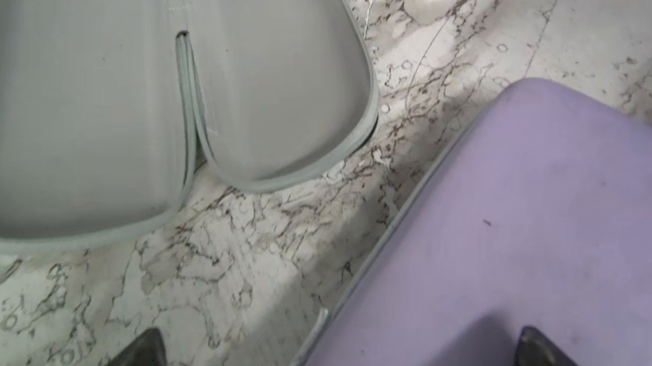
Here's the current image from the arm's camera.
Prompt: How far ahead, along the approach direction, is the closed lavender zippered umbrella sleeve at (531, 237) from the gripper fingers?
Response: 0.020m.

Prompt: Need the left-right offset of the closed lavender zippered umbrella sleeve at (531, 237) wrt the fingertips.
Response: Right: 0.058m.

